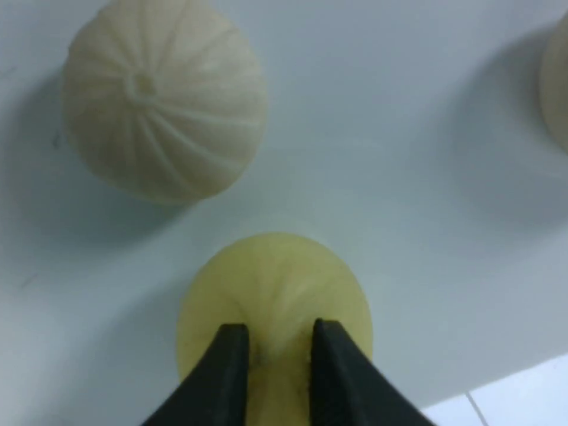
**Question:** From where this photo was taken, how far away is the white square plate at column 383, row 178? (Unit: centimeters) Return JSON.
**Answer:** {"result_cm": 15.9}

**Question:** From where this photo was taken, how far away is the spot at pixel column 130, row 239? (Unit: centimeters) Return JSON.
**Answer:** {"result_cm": 15.5}

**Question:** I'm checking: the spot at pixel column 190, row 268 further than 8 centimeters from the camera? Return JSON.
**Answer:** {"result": true}

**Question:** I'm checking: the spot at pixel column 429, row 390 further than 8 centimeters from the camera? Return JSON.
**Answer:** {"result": true}

